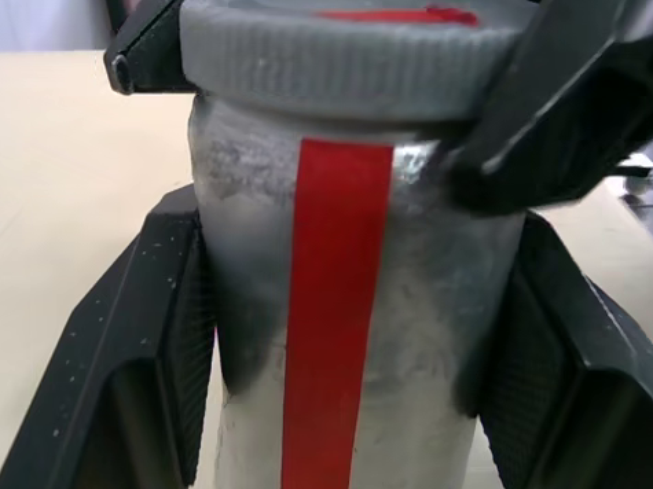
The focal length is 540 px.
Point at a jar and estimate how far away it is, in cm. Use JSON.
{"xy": [336, 286], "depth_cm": 6.1}
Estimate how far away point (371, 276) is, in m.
0.06
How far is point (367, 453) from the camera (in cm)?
7.1
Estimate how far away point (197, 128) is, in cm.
6.7
